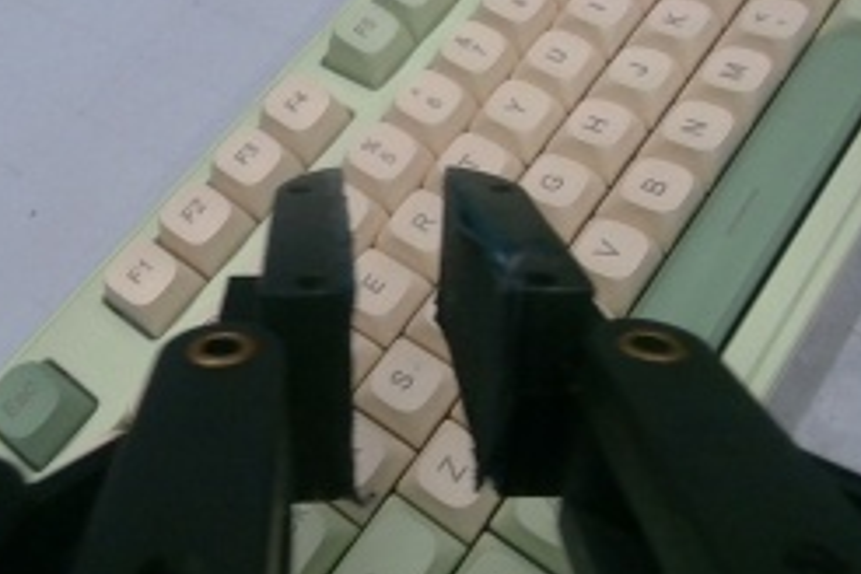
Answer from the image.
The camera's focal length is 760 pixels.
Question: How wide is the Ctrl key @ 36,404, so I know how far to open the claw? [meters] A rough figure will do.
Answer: 0.02 m

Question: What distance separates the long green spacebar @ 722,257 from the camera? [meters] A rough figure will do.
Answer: 0.15 m

